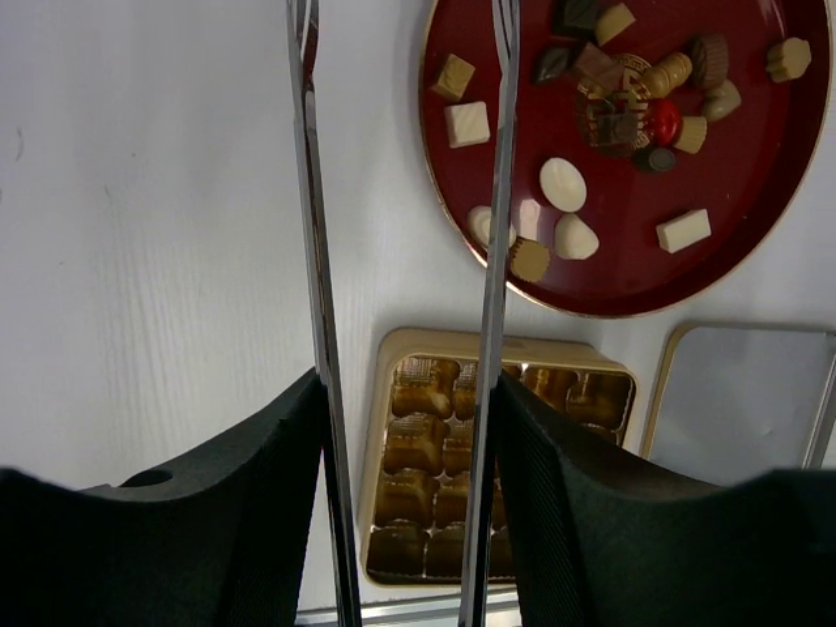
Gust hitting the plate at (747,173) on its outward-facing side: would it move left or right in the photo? left
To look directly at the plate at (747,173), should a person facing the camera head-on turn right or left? left
